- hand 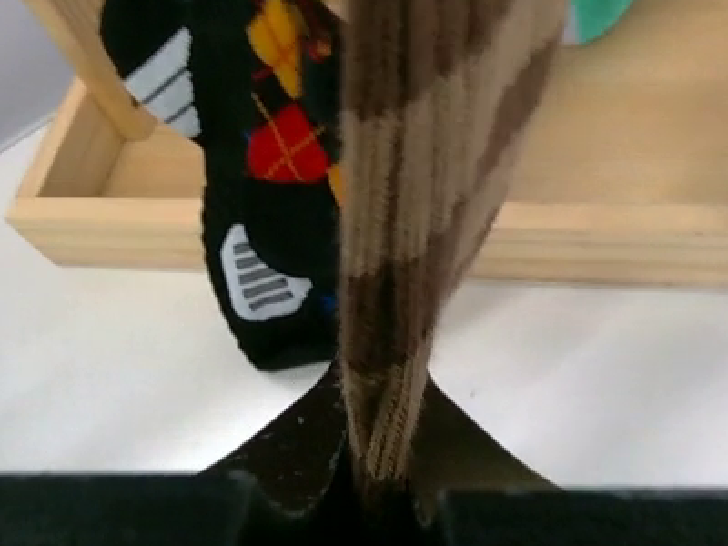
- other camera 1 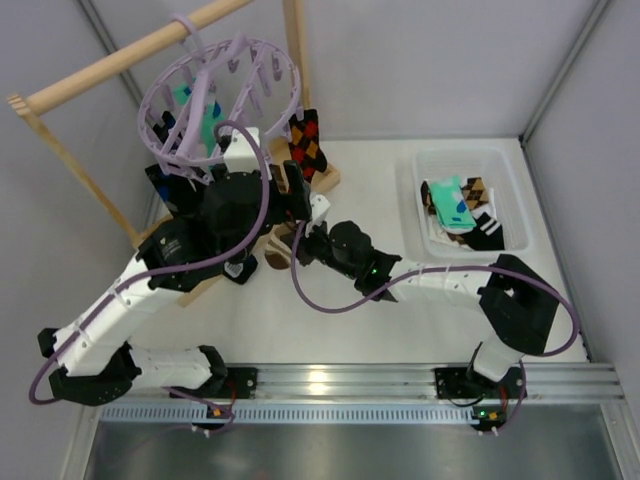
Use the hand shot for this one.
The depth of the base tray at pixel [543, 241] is 33.2 cm.
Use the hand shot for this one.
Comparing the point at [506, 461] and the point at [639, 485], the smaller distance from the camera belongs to the point at [506, 461].
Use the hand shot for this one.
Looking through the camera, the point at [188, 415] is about 37.0 cm away.
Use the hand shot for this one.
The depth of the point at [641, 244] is 32.2 cm.
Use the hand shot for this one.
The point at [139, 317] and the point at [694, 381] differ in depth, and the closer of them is the point at [694, 381].
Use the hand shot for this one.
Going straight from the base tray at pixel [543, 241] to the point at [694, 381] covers 9.4 cm.
